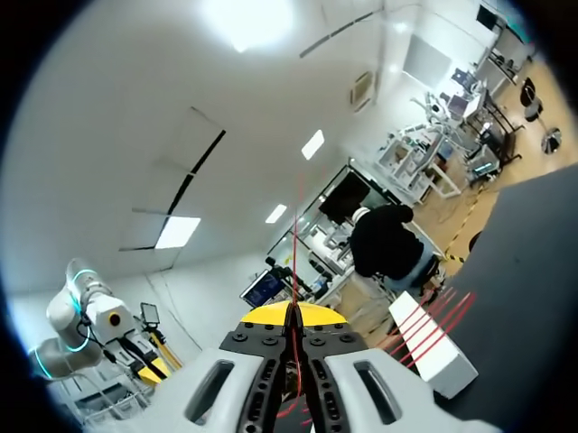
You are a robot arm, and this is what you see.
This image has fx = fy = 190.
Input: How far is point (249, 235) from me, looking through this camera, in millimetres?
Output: Looks like 4750 mm.
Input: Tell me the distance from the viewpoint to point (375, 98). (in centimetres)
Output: 387.6 cm.
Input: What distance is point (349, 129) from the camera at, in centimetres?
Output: Maybe 439.0 cm.
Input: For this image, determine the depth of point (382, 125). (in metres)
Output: It's 4.210 m away.
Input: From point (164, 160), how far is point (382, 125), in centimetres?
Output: 492.1 cm
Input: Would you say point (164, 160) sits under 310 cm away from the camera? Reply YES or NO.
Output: YES
